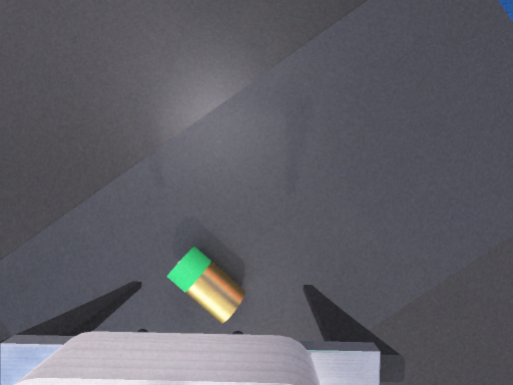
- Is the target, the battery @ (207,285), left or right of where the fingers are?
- Aligning the TCP with the battery @ (207,285) requires a shift to the left.
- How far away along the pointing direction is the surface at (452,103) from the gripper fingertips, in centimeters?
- Looking down the gripper's axis, the fingertips are behind the surface at (452,103) by 5.9 centimeters.
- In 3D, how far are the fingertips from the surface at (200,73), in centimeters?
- The Euclidean distance from the gripper fingertips to the surface at (200,73) is 18.7 centimeters.
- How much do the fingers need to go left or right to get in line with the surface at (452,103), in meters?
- The side-to-side move that centers the gripper on the surface at (452,103) is 0.202 meters to the right.
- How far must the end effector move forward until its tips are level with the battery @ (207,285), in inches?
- Counting only the direction the gripper points, the battery @ (207,285) is ahead of the jaw tips by 1.2 inches.
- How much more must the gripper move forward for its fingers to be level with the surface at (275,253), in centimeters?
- Depth-wise, along the approach, the surface at (275,253) lies in front of the fingers by 6.2 centimeters.
